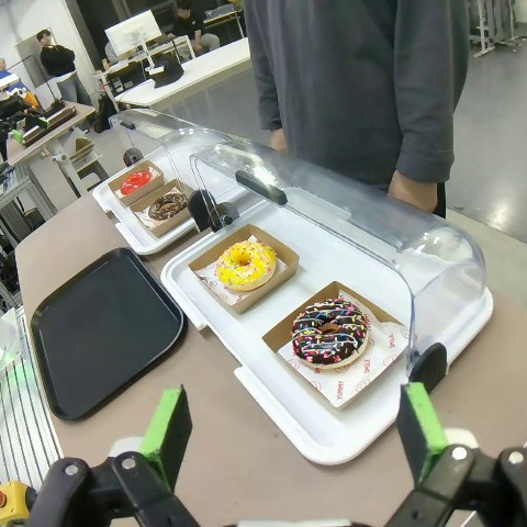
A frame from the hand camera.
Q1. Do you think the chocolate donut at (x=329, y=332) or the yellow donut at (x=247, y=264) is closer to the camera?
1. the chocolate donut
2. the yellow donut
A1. 1. the chocolate donut

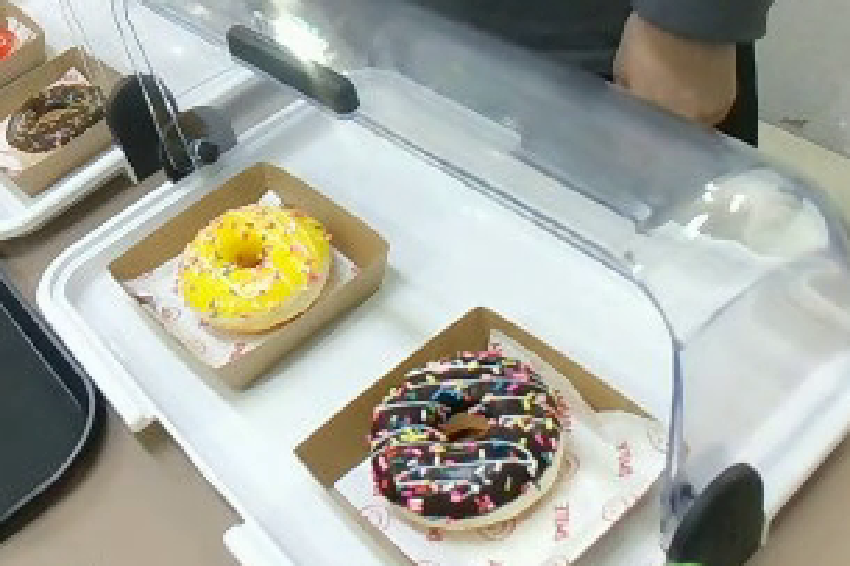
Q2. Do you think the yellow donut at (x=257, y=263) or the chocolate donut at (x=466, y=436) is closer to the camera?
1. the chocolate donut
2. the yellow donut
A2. 1. the chocolate donut

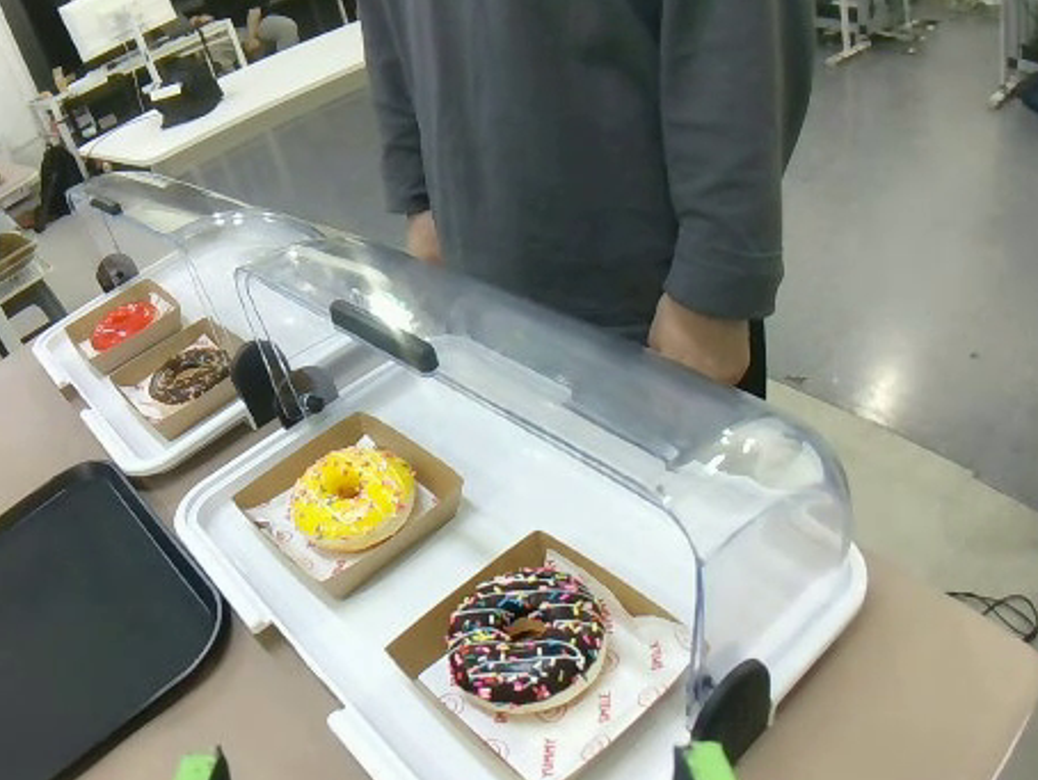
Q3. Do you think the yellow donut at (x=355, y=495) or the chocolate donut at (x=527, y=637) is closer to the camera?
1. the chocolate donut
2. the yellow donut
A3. 1. the chocolate donut

